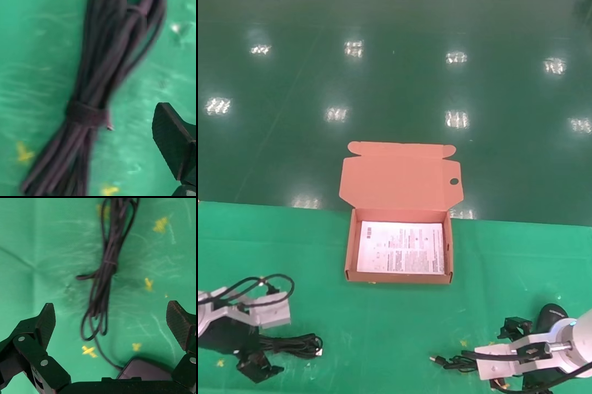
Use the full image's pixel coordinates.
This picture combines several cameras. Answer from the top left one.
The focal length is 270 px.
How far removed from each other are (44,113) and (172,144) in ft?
0.235

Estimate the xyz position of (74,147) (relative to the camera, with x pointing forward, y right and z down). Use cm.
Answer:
(16.4, -1.5, 3.0)

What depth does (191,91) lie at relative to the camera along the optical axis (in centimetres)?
18.9

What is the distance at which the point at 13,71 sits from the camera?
153 millimetres

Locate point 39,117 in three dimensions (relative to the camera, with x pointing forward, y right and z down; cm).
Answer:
(16.2, -3.5, 1.2)

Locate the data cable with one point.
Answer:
(99, 103)

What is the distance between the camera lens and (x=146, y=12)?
164mm

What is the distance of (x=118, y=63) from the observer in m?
0.164

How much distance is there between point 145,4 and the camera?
0.161 meters

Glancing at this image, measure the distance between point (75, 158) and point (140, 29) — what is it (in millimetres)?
86

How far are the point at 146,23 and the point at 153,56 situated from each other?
2.4cm

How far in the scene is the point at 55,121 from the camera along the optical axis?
0.164 meters

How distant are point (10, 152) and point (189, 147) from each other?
0.100 metres

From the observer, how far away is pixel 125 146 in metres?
0.185

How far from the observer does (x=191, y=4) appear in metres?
0.177
